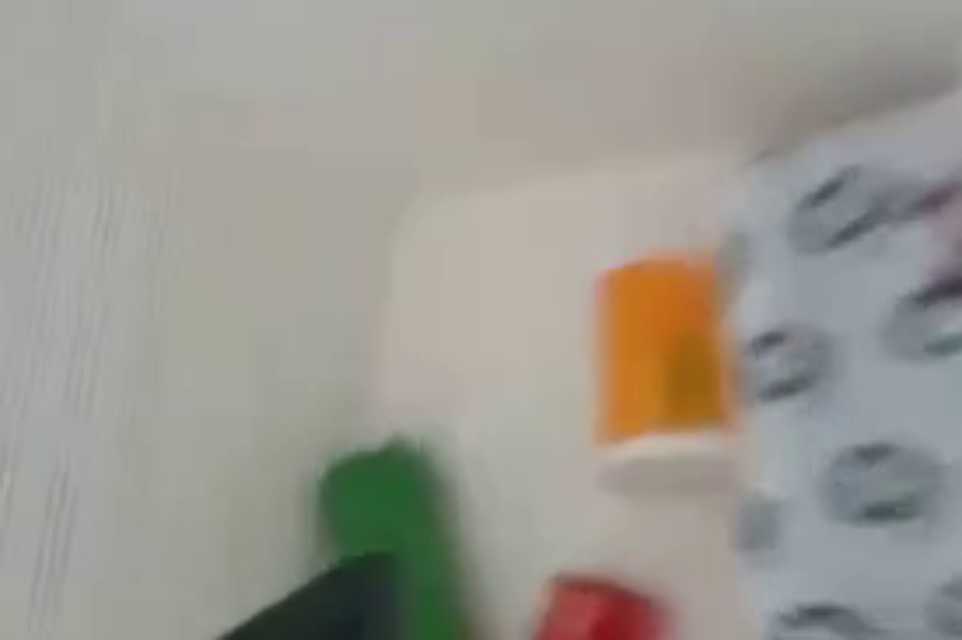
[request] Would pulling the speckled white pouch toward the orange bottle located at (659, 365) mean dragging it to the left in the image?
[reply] yes
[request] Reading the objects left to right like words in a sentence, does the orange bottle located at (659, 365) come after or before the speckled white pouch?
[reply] before
